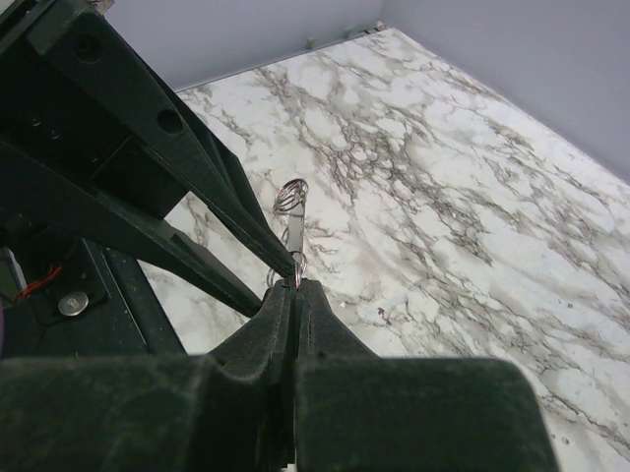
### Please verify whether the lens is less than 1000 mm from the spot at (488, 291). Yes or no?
Yes

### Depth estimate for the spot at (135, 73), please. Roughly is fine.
~13 cm

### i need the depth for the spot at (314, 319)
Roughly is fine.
~10 cm

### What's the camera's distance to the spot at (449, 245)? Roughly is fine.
~52 cm

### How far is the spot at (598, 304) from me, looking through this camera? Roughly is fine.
~49 cm

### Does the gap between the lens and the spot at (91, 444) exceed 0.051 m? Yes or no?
No

